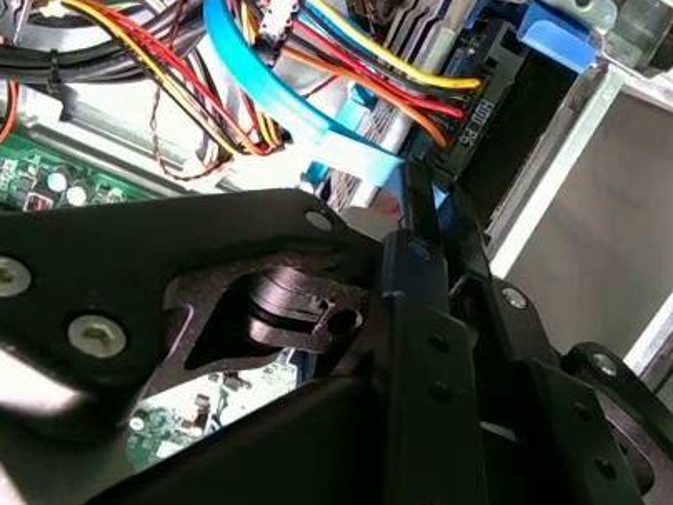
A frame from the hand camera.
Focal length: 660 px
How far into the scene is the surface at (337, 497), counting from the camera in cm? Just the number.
7.3
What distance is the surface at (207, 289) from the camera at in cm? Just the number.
9.4
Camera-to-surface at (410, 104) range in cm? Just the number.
14.9
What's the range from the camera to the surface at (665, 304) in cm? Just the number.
15.7
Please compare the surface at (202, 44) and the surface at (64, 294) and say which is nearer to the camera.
surface at (64, 294)
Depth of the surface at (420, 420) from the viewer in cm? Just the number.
7.8
